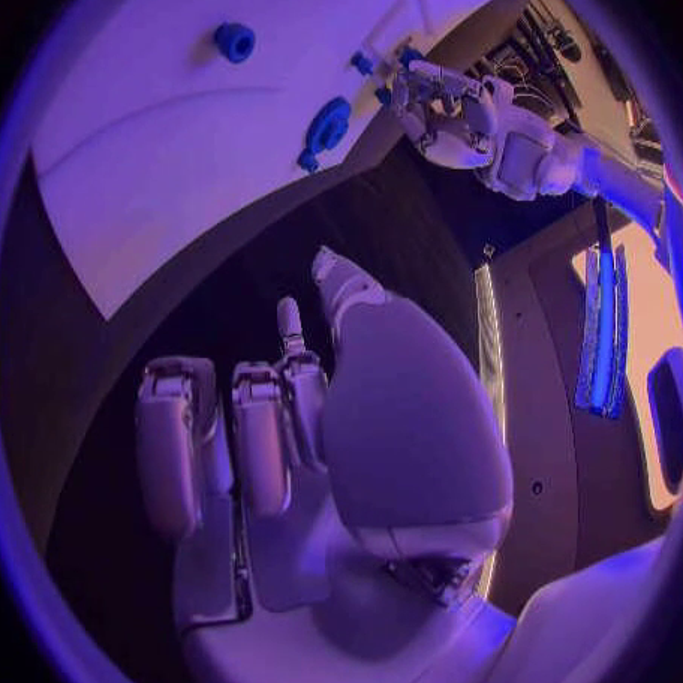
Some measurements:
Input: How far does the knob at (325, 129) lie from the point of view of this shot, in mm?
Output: approximately 173 millimetres
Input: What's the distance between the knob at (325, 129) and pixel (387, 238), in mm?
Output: approximately 1154 millimetres
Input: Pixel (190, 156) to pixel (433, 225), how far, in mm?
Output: approximately 2111 millimetres
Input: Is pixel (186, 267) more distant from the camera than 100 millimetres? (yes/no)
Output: yes
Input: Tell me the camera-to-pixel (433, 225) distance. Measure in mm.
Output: approximately 1748 millimetres
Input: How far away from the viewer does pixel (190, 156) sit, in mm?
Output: approximately 85 millimetres
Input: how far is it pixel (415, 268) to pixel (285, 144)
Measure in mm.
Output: approximately 1335 millimetres
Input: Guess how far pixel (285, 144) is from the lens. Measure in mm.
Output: approximately 161 millimetres
